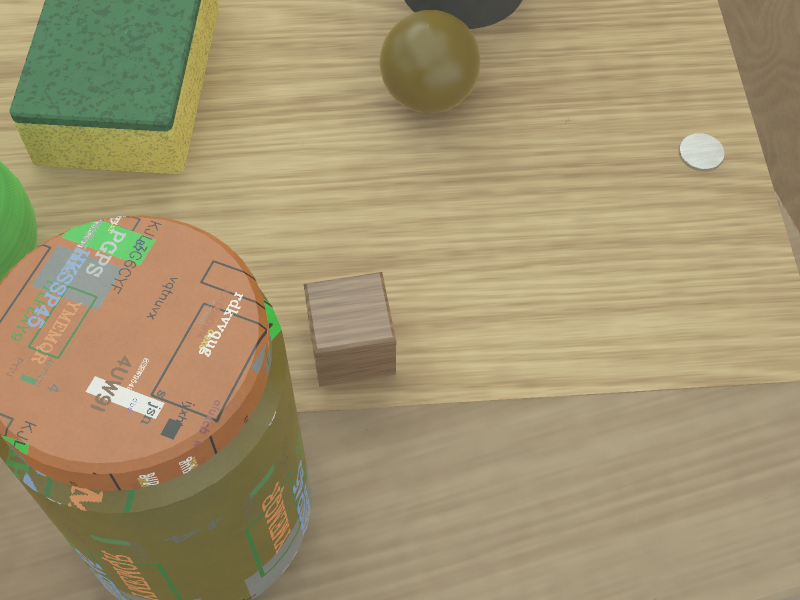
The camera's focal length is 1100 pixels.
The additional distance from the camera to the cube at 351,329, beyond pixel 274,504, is 6.9 centimeters.
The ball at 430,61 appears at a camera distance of 44.6 centimeters.
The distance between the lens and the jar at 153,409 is 26.7 centimeters.
